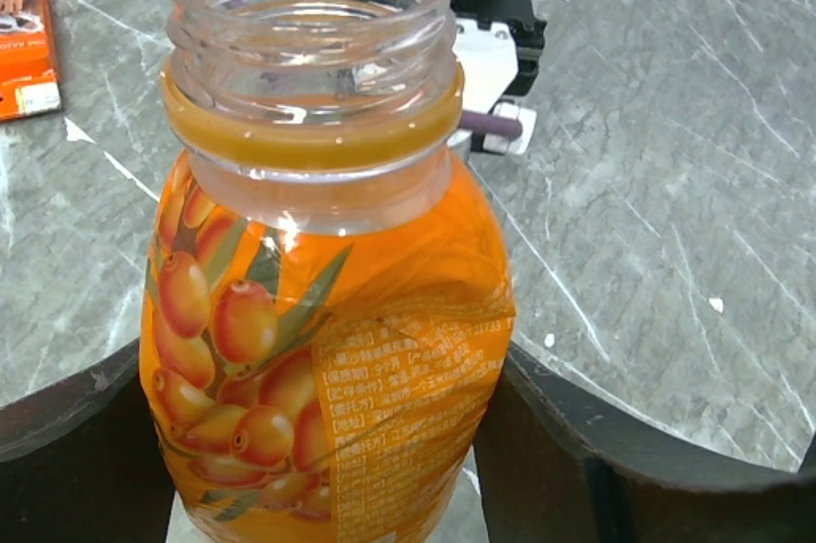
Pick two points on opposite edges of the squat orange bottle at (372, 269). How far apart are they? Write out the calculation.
Real size ≈ 5.7 cm
Edges: (149, 250), (510, 282)
Size in pixels = √((510 − 149)² + (282 − 250)²) = 362 px
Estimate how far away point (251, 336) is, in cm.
8.1
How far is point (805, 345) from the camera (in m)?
0.34
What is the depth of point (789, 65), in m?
0.47
